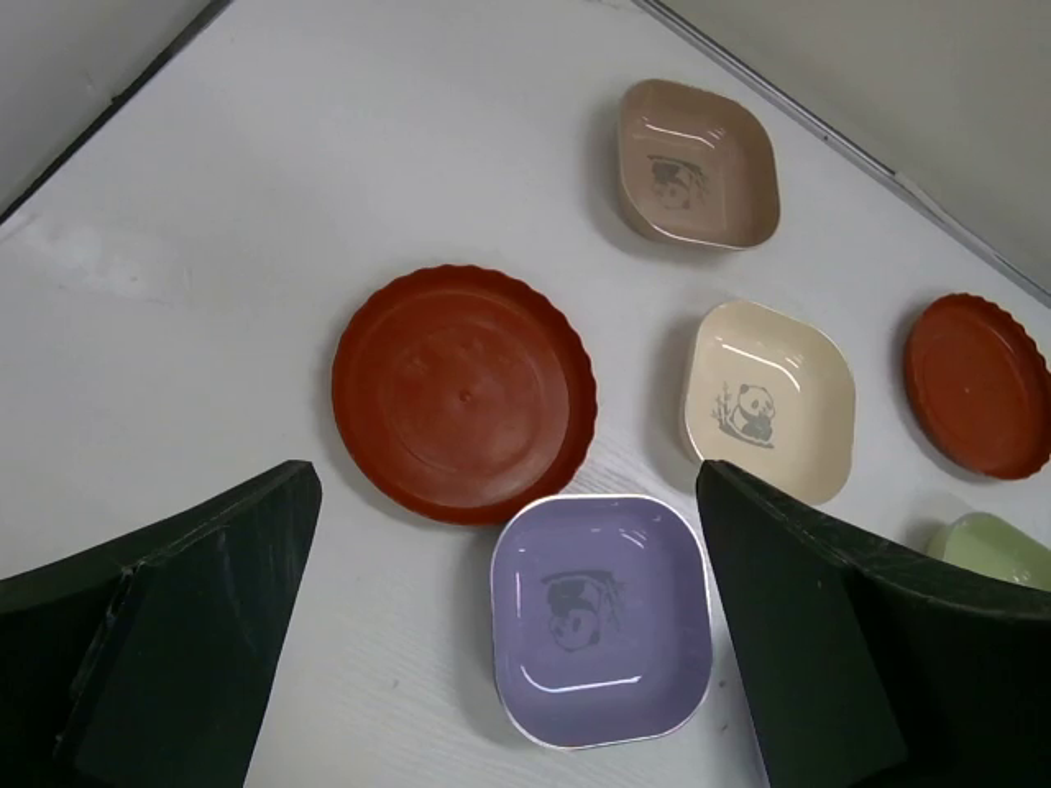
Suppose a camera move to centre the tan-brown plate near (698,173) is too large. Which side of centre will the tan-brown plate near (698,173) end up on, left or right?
Left
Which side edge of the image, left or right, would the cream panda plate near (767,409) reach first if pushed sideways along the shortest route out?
Right
